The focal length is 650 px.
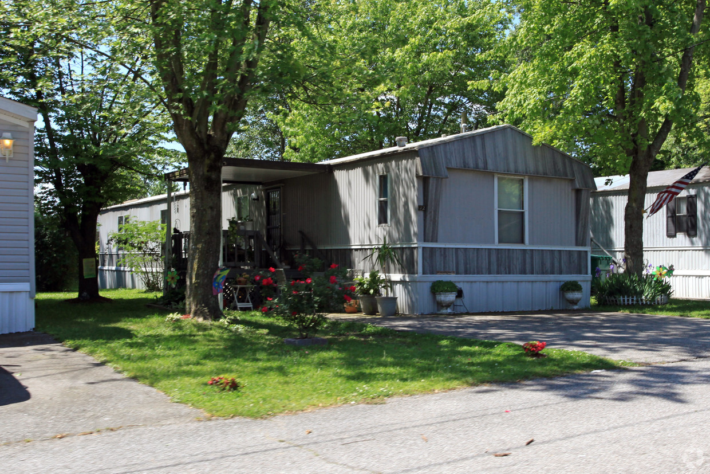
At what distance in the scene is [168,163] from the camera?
1738 centimetres

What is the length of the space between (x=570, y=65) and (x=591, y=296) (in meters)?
6.80

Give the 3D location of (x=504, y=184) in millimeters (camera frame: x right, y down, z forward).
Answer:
(3533, -1243, 15359)

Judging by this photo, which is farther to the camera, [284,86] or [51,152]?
[51,152]

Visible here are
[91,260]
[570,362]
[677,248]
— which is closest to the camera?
[570,362]

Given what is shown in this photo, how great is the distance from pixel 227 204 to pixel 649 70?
39.9 feet

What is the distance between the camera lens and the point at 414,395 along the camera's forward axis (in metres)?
6.40

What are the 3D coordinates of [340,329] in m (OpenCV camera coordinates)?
(-0.25, 1.58, 11.18)

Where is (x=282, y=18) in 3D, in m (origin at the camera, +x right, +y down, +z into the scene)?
(-1.25, -3.79, 11.27)

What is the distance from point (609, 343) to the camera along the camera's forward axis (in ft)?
31.7

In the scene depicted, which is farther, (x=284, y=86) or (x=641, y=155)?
(x=641, y=155)

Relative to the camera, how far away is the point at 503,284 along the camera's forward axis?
1513cm

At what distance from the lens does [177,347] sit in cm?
901

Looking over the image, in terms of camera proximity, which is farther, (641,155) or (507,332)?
(641,155)

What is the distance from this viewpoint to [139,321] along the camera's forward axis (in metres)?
12.1

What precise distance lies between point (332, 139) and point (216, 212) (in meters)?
14.1

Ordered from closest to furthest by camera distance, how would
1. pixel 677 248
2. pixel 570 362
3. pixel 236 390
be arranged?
pixel 236 390 < pixel 570 362 < pixel 677 248

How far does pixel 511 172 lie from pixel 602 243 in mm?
10551

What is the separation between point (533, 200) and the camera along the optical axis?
51.5 ft

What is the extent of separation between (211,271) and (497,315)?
633 centimetres

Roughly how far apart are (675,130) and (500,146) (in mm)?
5697

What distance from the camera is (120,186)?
17234 mm

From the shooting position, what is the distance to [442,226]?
14156mm
